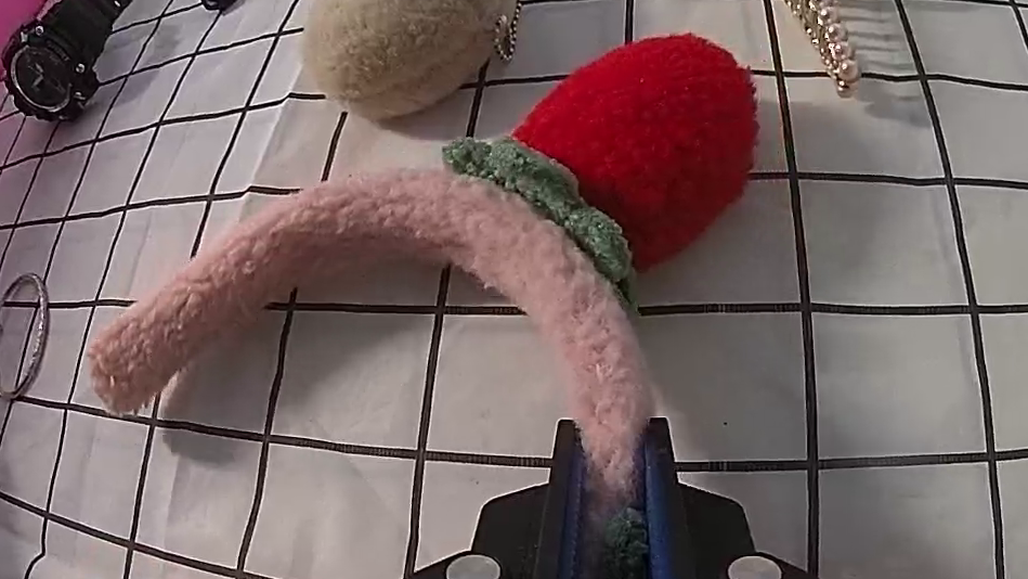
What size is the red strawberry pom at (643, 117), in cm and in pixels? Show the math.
Actual span ≈ 4.9 cm
Edge pixels: (591, 61), (726, 207)
Span in pixels = √((726 - 591)² + (207 - 61)²) = 199 px
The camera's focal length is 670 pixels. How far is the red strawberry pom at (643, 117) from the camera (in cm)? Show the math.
Depth = focal length × actual span / span in pixels = 670 × 4.9 / 199 = 16.5 cm
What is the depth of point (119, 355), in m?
0.146
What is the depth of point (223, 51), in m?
0.234
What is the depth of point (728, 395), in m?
0.155
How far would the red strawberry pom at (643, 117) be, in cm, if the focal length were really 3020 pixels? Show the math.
Depth = focal length × actual span / span in pixels = 3020 × 4.9 / 199 = 74.4 cm
